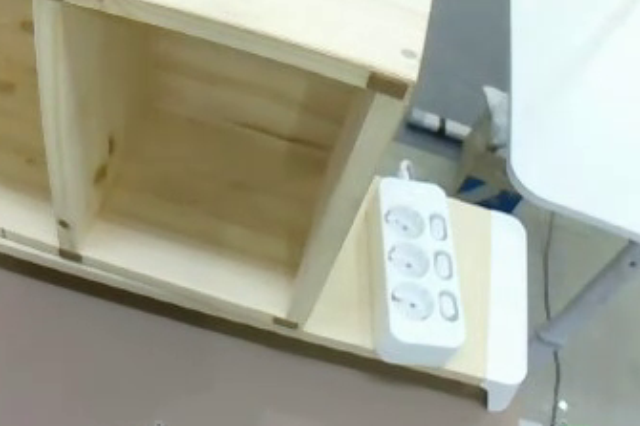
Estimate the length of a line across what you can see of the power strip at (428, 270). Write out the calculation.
True size ≈ 7.5 cm
Opposite edges: (374, 271), (458, 270)
Size in the image = sqrt((458 - 374)^2 + (271 - 270)^2) = 84 px
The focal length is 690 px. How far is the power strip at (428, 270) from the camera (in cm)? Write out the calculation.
Distance from the camera = focal length * true size / size in the image = 690 * 7.5 / 84 = 61.6 cm
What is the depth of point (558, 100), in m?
0.981
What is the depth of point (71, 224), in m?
0.512
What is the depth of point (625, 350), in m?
1.891
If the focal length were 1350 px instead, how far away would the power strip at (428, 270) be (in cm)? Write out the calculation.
Distance from the camera = focal length * true size / size in the image = 1350 * 7.5 / 84 = 120.5 cm
